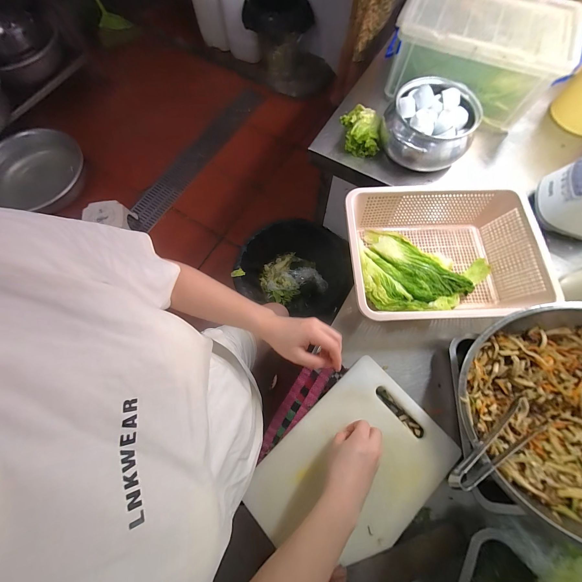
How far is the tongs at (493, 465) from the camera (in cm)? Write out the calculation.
Edges: (447, 479), (528, 411)
Actual size ≈ 15.0 cm
Size in the image = sqrt((528 - 447)^2 + (479 - 411)^2) = 106 px
Focal length ≈ 250 px
Distance from the camera = focal length * actual size / size in the image = 250 * 15.0 / 106 = 35.4 cm
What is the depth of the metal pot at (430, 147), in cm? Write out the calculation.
Edges: (382, 121), (481, 121)
Actual size ≈ 23.6 cm
Size in the image = 481 - 382 = 99 px
Distance from the camera = focal length * actual size / size in the image = 250 * 23.6 / 99 = 59.6 cm
